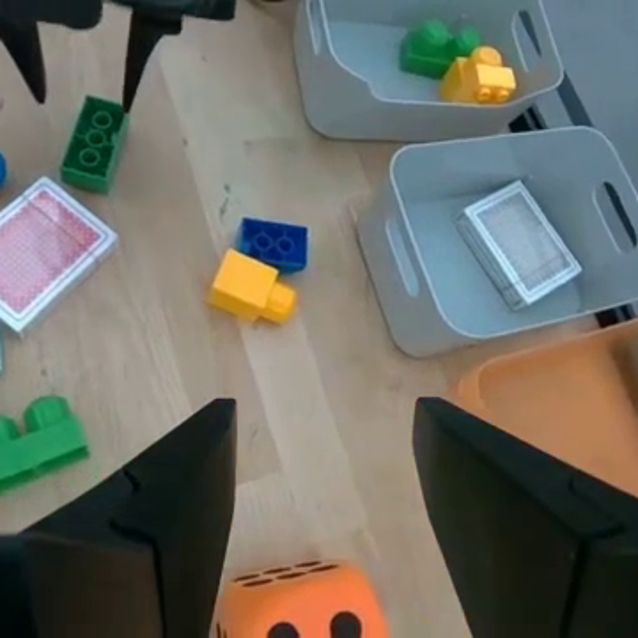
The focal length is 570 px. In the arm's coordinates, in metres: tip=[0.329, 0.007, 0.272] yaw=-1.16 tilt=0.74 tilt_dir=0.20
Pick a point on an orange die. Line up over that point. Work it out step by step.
Orange die: at (302, 601)
Where the gripper would land: (205, 504)
Offset right in the image ≈ 0.044 m
Offset up in the image ≈ -0.050 m
Image right, in the arm's axes = (cos(yaw), sin(yaw)) = (cos(-1.16), sin(-1.16)) = (0.399, -0.917)
Image up, in the arm's axes = (-sin(yaw), cos(yaw)) = (0.917, 0.399)
Move = offset right * image right + offset up * image up = 0.044 * (0.399, -0.917) + (-0.050) * (0.917, 0.399) = (-0.028, -0.060) m
Target = tip + move = (0.329, 0.007) + (-0.028, -0.060) = (0.301, -0.053) m
Length of the move = sqrt((-0.028)^2 + (-0.060)^2) = 0.066 m
Lined up already (within 0.02 m)? 0.066 >= 0.02, so no
